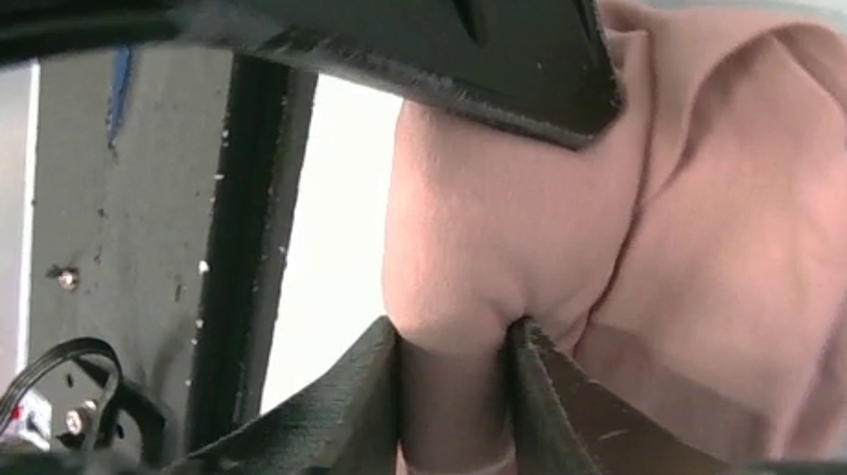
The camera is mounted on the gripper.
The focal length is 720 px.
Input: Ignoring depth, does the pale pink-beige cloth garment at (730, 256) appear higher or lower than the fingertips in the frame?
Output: higher
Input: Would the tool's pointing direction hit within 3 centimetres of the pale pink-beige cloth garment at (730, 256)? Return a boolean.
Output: false
